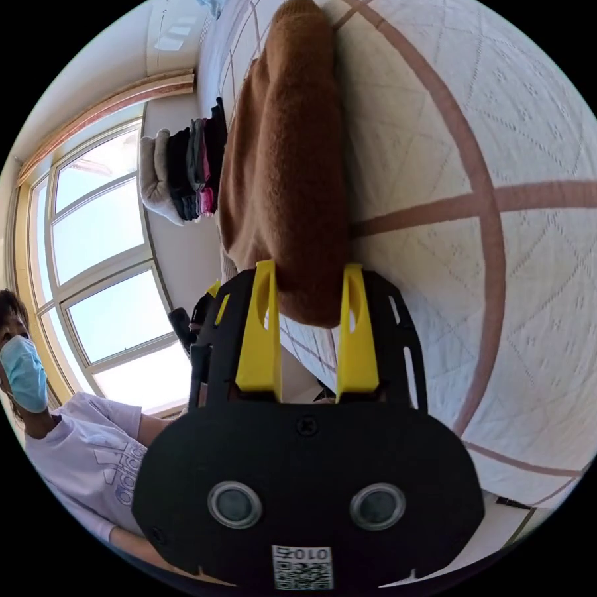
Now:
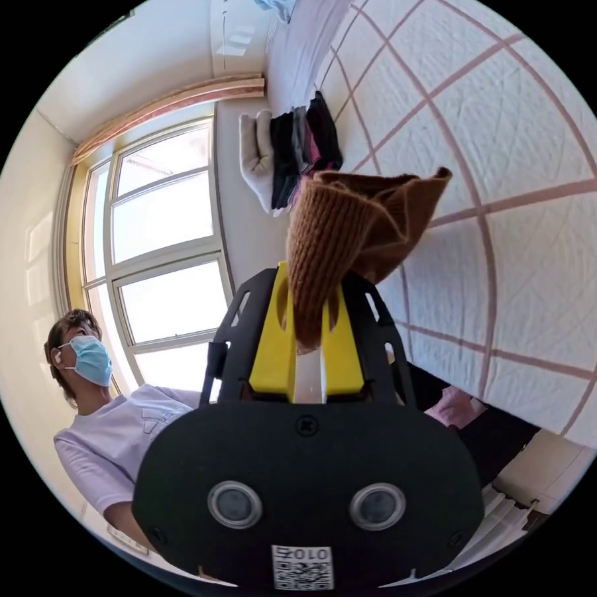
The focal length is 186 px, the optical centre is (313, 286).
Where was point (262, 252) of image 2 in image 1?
[191, 259]
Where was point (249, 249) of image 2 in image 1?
[180, 258]
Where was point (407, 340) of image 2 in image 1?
[285, 346]
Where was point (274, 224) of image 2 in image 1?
[201, 232]
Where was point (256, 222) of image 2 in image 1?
[184, 231]
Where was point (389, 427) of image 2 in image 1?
on the gripper
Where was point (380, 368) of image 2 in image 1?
on the gripper
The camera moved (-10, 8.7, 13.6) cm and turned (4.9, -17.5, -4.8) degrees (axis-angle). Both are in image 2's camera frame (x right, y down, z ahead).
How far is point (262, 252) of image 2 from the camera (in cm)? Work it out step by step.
Same point in image 1: (191, 259)
Lens distortion: too large to triangulate
Depth ≈ 110.9 cm
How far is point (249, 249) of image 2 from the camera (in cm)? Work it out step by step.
Same point in image 1: (180, 258)
Lens distortion: too large to triangulate
Depth ≈ 110.6 cm
